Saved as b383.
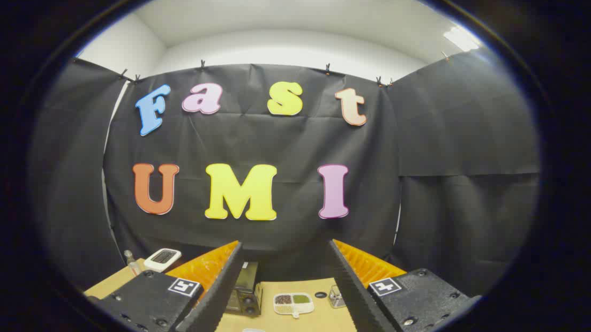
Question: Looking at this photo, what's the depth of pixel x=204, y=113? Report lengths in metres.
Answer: 0.804

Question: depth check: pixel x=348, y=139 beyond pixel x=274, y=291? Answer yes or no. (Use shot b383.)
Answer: Yes.

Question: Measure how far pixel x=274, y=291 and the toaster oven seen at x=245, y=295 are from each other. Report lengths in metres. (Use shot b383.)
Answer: 0.328

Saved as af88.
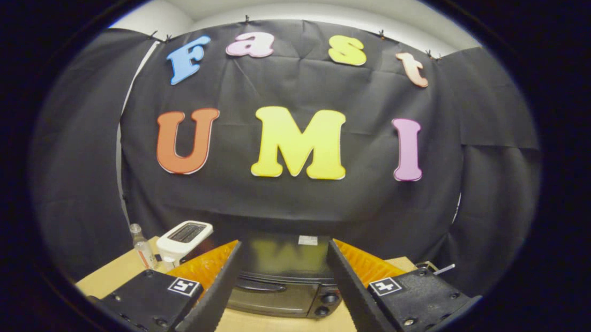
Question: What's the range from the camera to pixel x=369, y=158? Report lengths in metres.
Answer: 0.631

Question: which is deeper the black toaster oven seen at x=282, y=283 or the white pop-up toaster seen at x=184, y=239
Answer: white pop-up toaster

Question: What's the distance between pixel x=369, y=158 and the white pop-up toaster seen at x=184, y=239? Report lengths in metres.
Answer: 0.717

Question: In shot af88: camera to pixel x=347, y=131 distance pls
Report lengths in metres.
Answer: 0.643

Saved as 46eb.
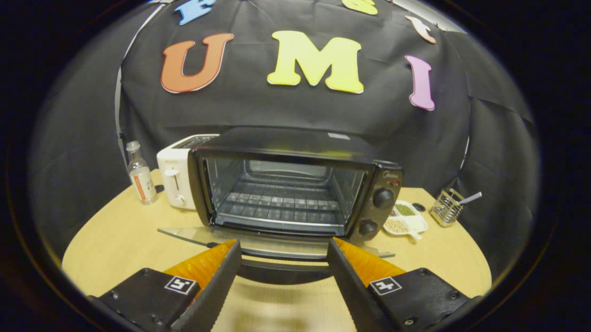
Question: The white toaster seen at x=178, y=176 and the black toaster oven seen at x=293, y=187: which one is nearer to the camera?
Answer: white toaster

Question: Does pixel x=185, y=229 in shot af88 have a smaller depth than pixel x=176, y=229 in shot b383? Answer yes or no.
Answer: Yes.

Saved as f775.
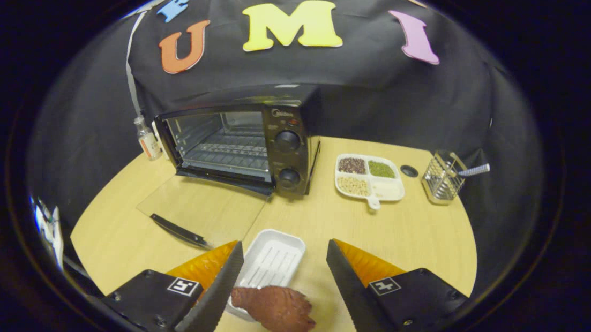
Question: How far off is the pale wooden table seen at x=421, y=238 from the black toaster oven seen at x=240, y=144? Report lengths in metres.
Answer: 0.490

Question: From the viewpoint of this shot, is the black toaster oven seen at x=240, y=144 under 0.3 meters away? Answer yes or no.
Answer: No.

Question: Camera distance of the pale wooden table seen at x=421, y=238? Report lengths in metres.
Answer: 0.218

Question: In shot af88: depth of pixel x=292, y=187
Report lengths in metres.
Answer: 0.622

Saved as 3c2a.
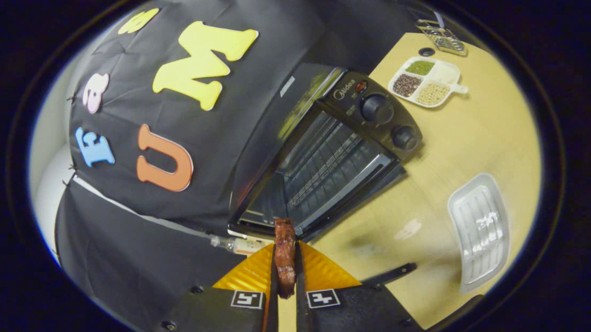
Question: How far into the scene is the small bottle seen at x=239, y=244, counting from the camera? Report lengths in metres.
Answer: 0.478

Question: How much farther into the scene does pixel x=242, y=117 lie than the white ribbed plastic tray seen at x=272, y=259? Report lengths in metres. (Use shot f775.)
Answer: 0.282

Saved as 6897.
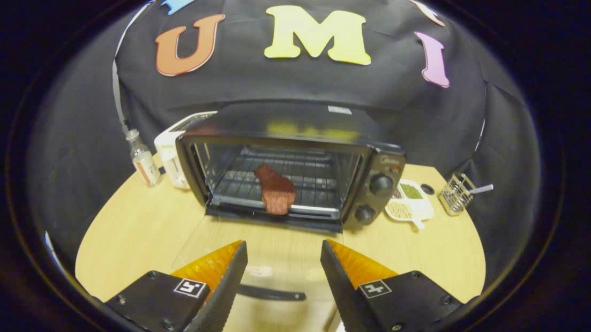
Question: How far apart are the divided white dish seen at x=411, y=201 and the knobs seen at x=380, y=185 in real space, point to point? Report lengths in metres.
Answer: 0.232

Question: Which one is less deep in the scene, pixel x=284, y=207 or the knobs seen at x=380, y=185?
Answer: knobs seen at x=380, y=185

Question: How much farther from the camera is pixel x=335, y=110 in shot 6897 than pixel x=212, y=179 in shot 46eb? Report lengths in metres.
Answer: 0.088

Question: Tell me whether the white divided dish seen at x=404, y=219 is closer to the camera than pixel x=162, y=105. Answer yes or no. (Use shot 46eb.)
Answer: Yes.

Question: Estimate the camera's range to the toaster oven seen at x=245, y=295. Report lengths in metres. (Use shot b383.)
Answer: 0.344

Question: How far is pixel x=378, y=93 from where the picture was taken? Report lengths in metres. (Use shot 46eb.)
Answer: 0.556

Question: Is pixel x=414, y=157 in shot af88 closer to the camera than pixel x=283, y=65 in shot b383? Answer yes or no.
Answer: Yes.

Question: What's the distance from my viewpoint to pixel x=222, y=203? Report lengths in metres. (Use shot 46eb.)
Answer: 0.311

